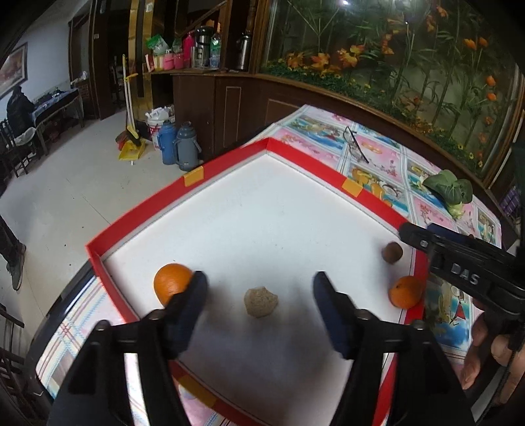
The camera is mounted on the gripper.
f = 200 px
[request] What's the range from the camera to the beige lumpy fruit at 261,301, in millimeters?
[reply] ~128 mm
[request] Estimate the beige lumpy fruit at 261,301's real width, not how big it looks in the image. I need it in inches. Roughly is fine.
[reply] ~1 in
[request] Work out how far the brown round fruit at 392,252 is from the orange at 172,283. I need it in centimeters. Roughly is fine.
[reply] ~20 cm
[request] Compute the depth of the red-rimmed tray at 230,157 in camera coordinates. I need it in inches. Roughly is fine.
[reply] ~9 in
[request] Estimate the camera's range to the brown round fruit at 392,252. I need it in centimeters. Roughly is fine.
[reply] ~17 cm
